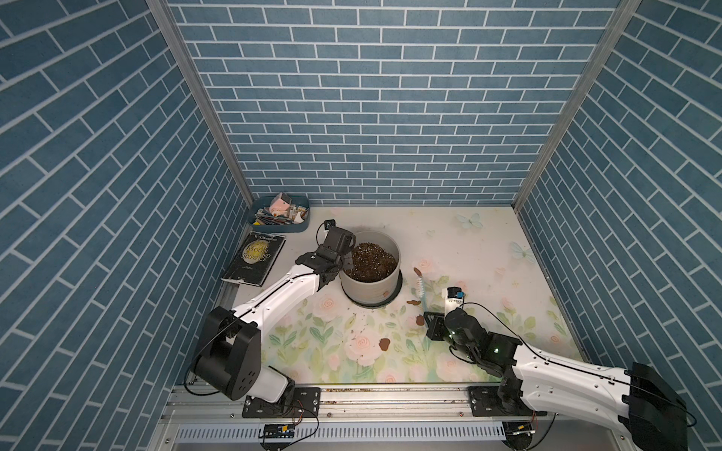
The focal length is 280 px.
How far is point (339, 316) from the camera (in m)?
0.909
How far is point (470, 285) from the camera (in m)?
0.987
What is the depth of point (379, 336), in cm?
87.1
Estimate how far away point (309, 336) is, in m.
0.872
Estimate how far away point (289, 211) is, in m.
1.156
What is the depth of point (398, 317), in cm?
91.0
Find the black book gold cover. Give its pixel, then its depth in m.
(250, 265), 1.012 m
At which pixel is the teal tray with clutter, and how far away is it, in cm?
(279, 213), 112.9 cm
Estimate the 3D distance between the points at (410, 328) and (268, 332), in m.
0.520
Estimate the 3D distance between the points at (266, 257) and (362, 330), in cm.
45.2
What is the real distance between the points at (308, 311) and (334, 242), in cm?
37.5
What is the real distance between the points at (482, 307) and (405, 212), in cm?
55.5
